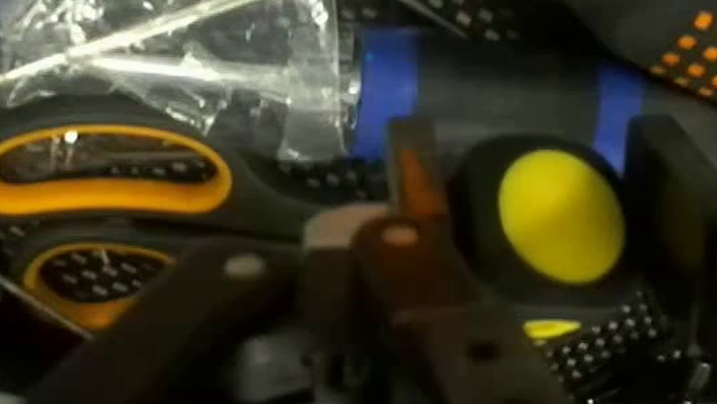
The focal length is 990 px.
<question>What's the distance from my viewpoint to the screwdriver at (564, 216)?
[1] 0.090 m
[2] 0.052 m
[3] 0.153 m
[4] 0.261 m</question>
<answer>[3] 0.153 m</answer>
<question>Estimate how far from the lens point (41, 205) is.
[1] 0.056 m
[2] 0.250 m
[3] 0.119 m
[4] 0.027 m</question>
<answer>[2] 0.250 m</answer>
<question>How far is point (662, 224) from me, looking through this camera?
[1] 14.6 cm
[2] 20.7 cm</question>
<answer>[1] 14.6 cm</answer>
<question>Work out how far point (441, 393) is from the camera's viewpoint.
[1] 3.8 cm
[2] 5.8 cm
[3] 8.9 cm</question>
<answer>[3] 8.9 cm</answer>
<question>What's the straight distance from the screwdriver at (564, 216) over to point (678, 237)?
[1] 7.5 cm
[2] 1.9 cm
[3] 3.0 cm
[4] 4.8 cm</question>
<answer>[2] 1.9 cm</answer>
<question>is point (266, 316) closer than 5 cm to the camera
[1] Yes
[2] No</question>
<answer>[2] No</answer>
